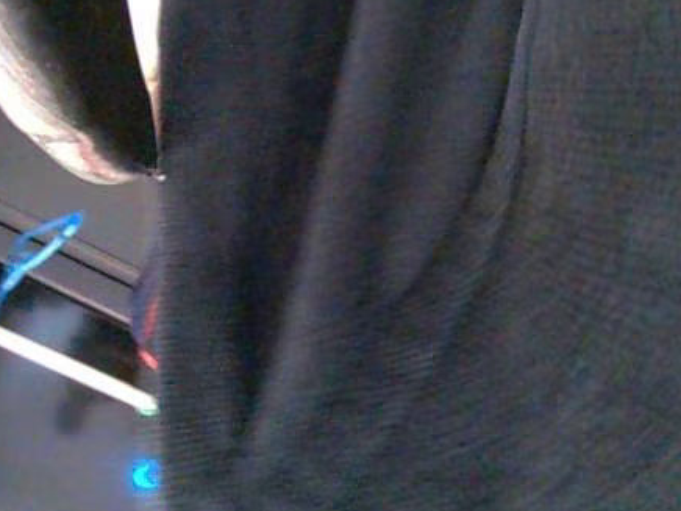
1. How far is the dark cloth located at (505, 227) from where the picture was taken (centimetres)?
7 centimetres
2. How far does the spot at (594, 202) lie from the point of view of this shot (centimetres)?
7 centimetres
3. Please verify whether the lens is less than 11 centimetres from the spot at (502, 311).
Yes
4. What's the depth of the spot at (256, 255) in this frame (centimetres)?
8 centimetres
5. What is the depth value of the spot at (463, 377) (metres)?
0.07 metres
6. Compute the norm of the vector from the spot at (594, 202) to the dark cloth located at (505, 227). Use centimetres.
1 centimetre
